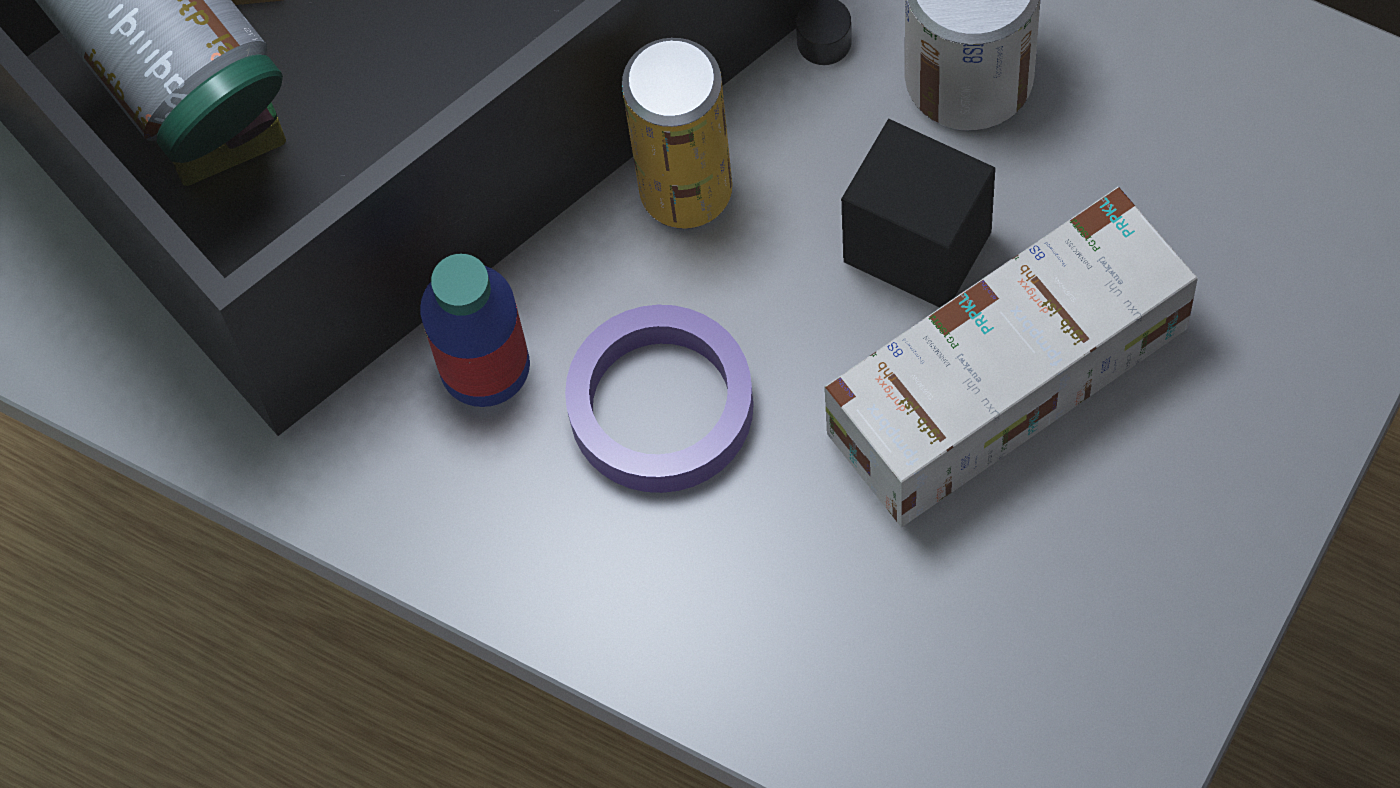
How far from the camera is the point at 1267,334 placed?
5.962ft

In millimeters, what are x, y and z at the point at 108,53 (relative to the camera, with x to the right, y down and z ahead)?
(-313, -180, 1743)

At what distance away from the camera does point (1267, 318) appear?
182.1cm

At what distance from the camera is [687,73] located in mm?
1748

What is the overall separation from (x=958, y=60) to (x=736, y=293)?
181mm

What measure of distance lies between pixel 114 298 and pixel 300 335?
0.164 meters

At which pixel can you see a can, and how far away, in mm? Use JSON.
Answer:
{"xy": [678, 132], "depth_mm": 1749}

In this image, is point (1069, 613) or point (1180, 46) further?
point (1180, 46)

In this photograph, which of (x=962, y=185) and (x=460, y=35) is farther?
(x=460, y=35)

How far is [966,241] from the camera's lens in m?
1.794

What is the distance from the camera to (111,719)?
7.920 feet

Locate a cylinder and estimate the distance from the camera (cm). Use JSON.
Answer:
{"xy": [823, 31], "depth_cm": 187.8}

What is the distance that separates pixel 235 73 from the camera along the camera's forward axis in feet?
5.700

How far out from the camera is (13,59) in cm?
173.3

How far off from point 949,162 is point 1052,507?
0.639 ft

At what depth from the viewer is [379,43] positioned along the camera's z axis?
75.42 inches

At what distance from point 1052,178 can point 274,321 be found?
0.452 metres

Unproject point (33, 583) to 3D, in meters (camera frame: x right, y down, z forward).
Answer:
(-0.498, 0.141, 2.459)
